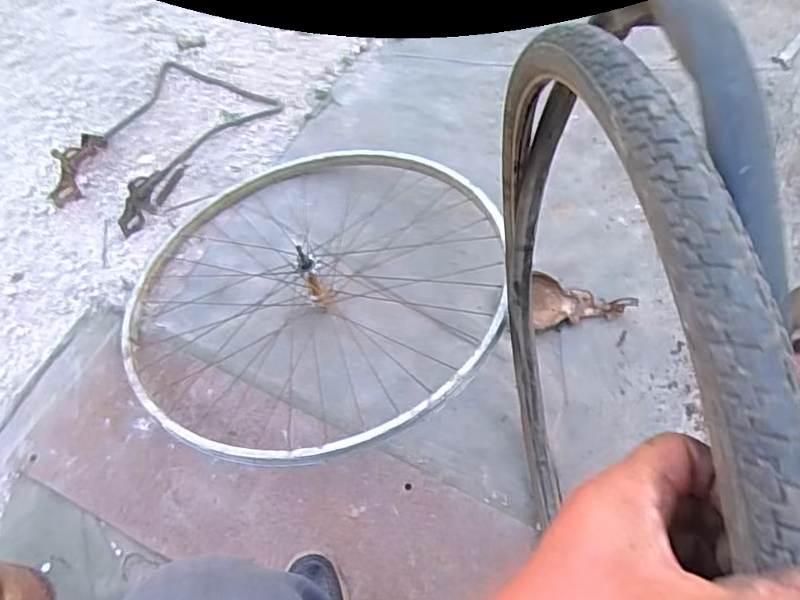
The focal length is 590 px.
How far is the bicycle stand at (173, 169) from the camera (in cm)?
104.6
